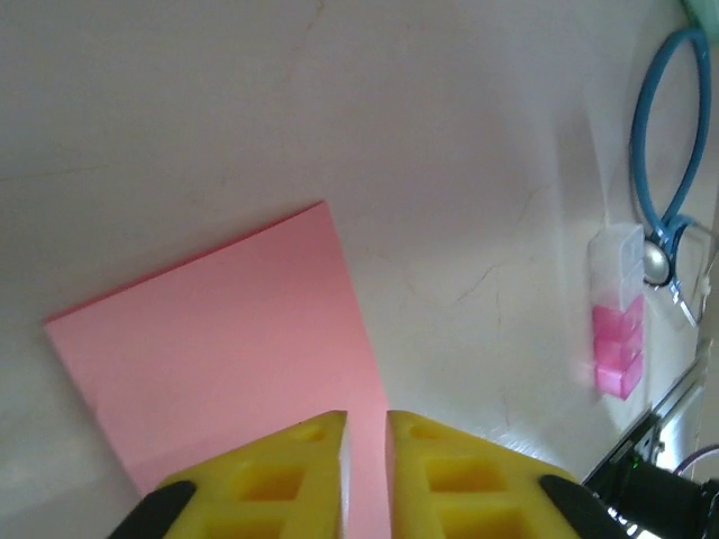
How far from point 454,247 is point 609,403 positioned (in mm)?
288

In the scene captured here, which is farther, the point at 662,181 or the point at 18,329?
the point at 662,181

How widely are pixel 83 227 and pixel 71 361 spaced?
0.038m

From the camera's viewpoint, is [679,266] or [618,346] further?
[679,266]

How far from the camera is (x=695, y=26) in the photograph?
37.5 cm

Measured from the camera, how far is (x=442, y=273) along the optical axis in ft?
0.728

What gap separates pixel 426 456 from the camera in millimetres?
70

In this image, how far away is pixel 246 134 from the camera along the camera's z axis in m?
0.147

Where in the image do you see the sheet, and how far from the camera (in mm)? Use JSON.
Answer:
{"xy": [226, 338], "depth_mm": 154}

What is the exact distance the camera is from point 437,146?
20.5 cm

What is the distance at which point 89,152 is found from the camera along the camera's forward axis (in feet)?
0.392

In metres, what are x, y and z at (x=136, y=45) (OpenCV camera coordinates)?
(-0.063, -0.063, 0.122)

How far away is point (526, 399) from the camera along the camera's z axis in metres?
0.299

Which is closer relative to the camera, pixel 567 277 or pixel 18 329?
pixel 18 329

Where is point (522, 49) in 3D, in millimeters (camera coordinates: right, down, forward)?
(87, -117, 235)

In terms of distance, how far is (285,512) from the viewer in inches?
2.29

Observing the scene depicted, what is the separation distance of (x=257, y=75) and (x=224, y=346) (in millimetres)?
92

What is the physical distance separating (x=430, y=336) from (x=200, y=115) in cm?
14.7
